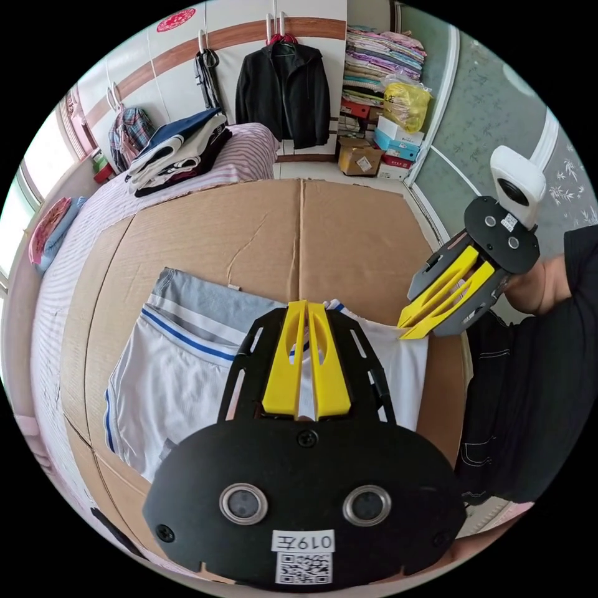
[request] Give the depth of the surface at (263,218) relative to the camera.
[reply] It's about 37.9 centimetres away.
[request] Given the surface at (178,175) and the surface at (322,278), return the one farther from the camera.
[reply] The surface at (178,175).
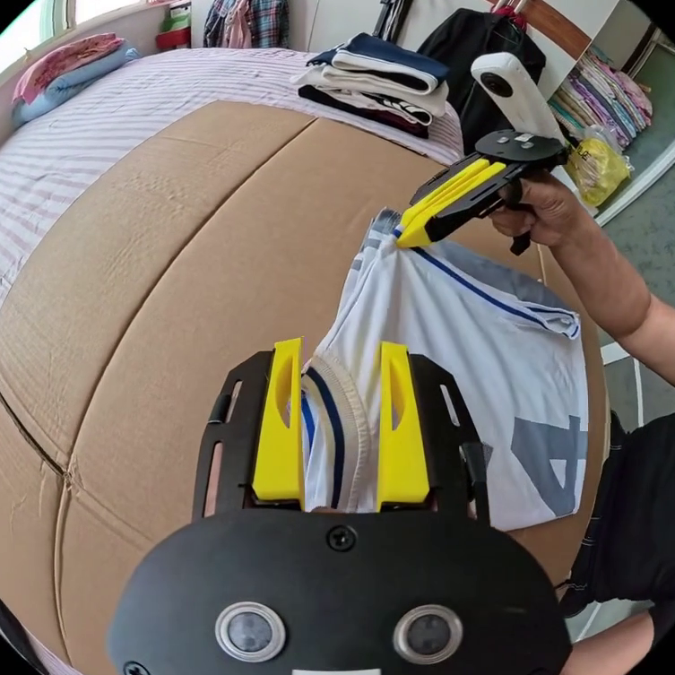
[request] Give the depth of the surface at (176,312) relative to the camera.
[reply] It's about 28.1 centimetres away.
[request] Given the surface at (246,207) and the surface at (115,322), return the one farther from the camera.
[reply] The surface at (246,207).
